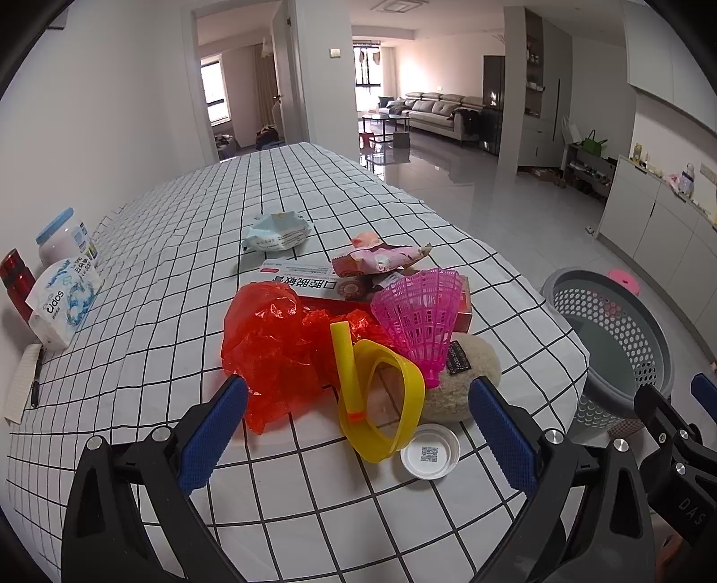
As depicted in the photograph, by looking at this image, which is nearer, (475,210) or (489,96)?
(475,210)

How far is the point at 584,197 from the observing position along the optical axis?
247.1 cm

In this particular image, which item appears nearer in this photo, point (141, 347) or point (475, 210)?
point (141, 347)

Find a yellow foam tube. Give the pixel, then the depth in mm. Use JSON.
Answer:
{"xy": [347, 368], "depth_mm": 180}

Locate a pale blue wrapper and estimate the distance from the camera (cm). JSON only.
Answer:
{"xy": [278, 231], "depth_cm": 33.5}

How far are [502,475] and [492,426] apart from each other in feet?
0.37

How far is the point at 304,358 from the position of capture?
0.605 ft

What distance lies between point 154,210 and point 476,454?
86.8 cm

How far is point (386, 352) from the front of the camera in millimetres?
160

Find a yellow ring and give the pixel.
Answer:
[386,404]

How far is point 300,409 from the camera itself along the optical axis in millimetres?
195

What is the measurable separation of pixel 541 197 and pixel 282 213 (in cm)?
304.3

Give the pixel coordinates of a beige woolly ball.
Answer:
[466,381]

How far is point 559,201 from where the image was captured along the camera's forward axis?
2303mm

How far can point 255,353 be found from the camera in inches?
6.57

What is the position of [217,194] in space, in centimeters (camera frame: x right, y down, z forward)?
(-34.7, -25.8, 57.5)

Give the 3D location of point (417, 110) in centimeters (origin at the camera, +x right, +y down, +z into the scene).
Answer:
(121.9, -395.5, 463.6)

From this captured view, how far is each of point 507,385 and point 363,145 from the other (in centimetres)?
427.2

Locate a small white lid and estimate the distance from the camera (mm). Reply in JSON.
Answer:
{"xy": [430, 451], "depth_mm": 166}

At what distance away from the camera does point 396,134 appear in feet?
11.82

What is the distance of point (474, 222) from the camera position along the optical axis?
1891mm

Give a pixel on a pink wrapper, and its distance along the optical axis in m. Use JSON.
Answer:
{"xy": [381, 258], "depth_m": 0.240}

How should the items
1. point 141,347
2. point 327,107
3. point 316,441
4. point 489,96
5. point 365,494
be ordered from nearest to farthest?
point 365,494
point 316,441
point 141,347
point 327,107
point 489,96
